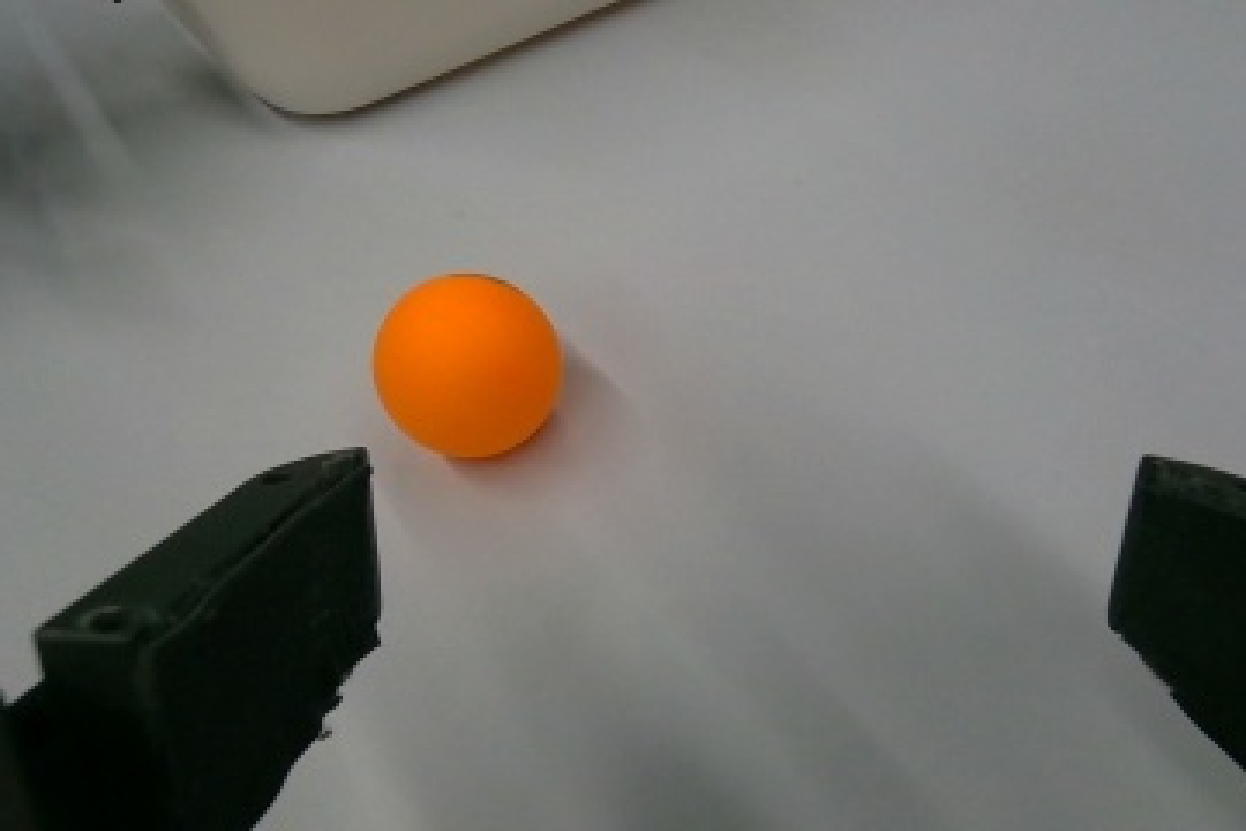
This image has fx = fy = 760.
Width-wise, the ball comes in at 38 mm.
